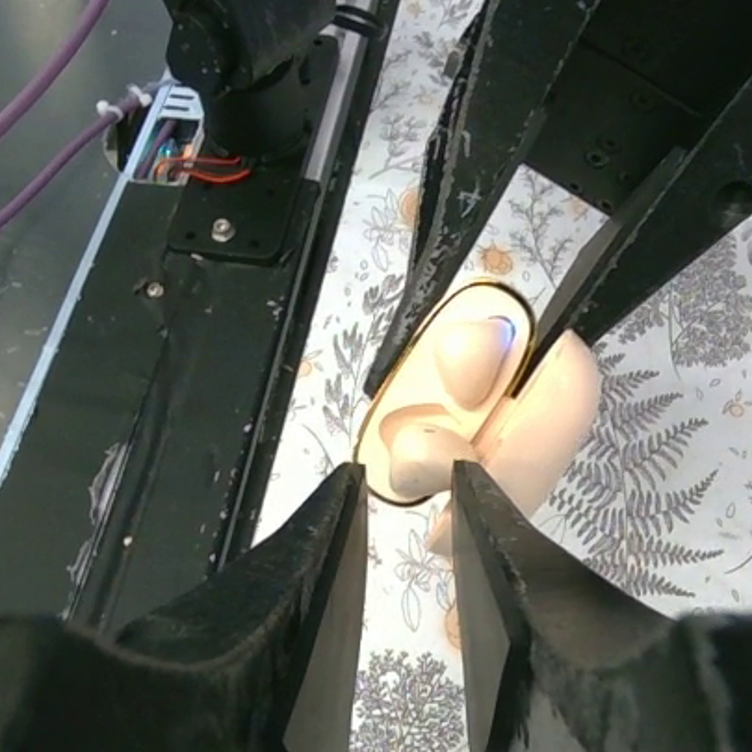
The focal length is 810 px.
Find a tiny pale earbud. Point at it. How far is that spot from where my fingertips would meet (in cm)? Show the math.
Where the fingertips would meet: at (408, 481), depth ≈ 14.9 cm
Tiny pale earbud: at (472, 346), depth ≈ 15.8 cm
Forward = object depth - fingertip depth = 15.8 - 14.9 = 0.9 cm
Right of the fingertips ≈ 1.3 cm
Down from the fingertips ≈ -2.5 cm
Distance = √(forward² + right² + down²) = √(0.9² + 1.3² + (-2.5)²) = 3.0 cm
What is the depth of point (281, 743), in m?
0.07
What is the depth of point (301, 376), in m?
0.45
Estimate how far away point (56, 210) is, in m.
0.51
